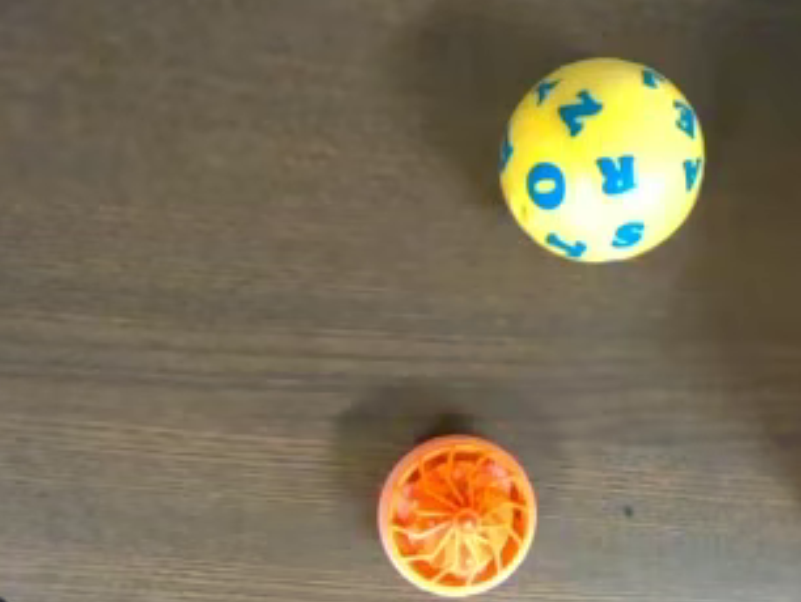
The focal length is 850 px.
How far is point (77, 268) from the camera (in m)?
0.289
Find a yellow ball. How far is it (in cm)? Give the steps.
Pixel: (600, 158)
Endpoints: (602, 58), (602, 260)
Span in pixels = 260 − 58 = 202 px
Real span ≈ 6.2 cm
Depth = focal length × real span ÷ span in pixels = 850 × 6.2 ÷ 202 = 26.1 cm
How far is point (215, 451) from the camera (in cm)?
29.1
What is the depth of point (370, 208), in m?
0.305
